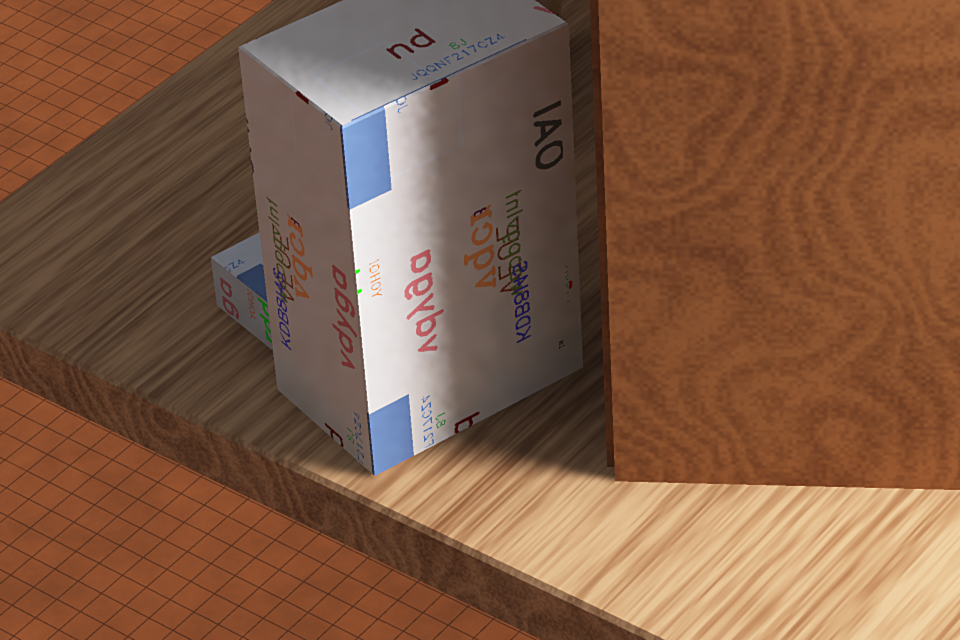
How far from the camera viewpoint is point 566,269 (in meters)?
1.289

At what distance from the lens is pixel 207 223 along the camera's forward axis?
1.408 m

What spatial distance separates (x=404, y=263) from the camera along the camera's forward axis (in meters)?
1.233

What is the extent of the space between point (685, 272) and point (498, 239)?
83 millimetres

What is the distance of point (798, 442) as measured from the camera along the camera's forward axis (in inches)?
49.29

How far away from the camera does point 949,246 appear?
118.9 cm

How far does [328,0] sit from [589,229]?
0.208 m

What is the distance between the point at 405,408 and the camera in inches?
50.09

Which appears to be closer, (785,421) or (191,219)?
(785,421)

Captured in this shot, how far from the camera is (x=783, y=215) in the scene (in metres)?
1.188

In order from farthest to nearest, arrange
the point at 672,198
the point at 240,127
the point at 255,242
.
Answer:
the point at 240,127 → the point at 255,242 → the point at 672,198

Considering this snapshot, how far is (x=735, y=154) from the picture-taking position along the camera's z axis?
1.173 m

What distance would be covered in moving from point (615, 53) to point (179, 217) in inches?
12.38

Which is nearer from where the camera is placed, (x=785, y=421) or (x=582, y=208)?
(x=785, y=421)

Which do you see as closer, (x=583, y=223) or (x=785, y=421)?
(x=785, y=421)

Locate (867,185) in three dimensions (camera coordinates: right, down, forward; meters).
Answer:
(0.133, -0.046, 1.176)

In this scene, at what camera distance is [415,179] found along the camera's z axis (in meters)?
1.215

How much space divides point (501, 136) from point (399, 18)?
5.6cm

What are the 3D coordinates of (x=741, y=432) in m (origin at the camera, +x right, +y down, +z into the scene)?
(0.095, 0.041, 1.252)

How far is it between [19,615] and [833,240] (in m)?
1.474

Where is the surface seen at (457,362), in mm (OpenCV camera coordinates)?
(-8, 16, 1277)

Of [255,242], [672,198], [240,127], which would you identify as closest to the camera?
[672,198]

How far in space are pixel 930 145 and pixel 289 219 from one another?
0.781 feet
